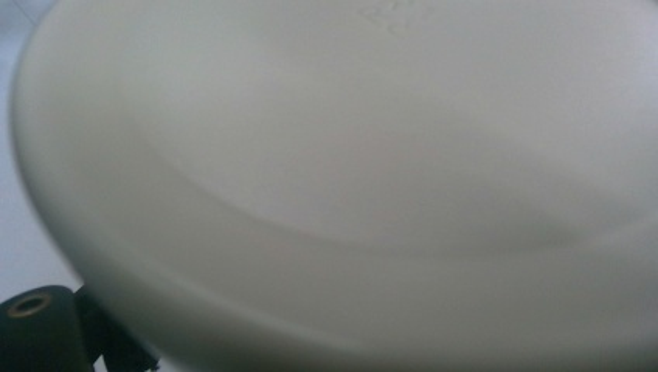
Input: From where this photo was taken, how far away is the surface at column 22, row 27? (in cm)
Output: 31 centimeters from the camera.
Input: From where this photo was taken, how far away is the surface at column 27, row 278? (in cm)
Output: 16 centimeters from the camera.
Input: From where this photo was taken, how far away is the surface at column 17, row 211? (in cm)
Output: 18 centimeters from the camera.
